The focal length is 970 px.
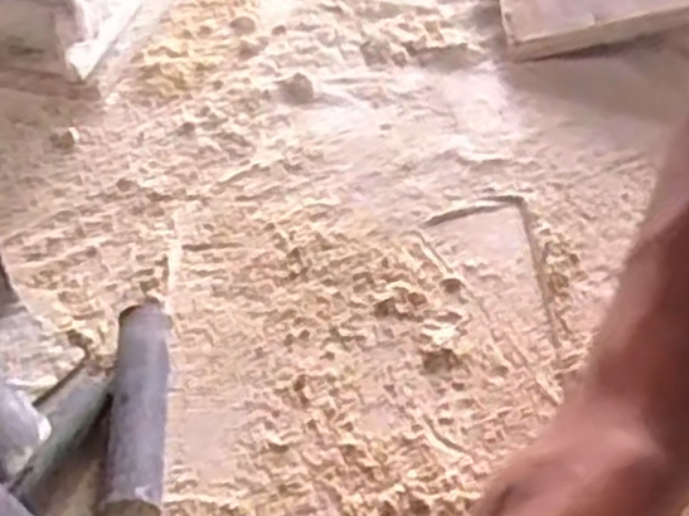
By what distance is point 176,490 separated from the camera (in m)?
0.431

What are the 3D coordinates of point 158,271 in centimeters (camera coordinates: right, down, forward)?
(-9.9, 0.7, 51.5)

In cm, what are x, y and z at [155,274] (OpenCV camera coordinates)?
(-10.0, 0.9, 51.3)

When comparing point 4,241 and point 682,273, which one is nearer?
point 682,273

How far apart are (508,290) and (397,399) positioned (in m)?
0.099

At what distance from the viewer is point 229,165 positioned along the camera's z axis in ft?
1.918

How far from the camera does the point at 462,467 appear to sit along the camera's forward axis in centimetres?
44.1

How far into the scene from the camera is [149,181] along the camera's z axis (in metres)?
0.572

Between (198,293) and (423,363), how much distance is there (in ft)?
0.406

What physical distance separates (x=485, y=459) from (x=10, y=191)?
12.23 inches

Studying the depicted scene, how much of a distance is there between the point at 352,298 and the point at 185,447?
0.394 ft

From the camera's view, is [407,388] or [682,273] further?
[407,388]

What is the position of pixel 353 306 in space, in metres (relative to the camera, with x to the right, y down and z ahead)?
(0.005, 0.025, 0.508)

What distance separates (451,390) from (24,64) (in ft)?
1.144

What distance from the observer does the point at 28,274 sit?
0.512 metres

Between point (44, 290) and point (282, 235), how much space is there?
0.130 meters

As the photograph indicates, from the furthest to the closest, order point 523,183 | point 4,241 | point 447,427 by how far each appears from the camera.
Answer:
point 523,183
point 4,241
point 447,427

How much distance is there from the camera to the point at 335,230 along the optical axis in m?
0.550

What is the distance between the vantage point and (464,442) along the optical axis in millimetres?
452

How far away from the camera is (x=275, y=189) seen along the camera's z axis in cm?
57.1

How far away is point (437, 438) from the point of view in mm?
453

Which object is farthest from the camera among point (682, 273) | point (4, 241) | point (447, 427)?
point (4, 241)

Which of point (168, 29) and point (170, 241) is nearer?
point (170, 241)
